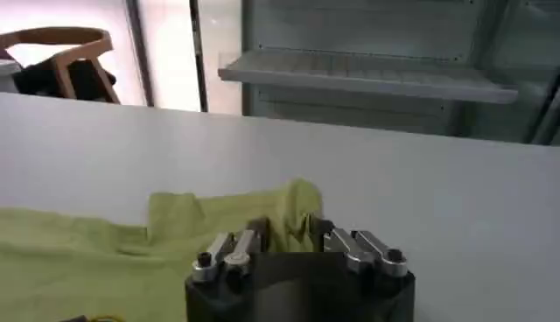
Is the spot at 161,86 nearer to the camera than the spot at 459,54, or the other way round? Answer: The spot at 459,54
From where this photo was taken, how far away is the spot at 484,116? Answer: 994 mm
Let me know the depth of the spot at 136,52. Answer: 1630 mm
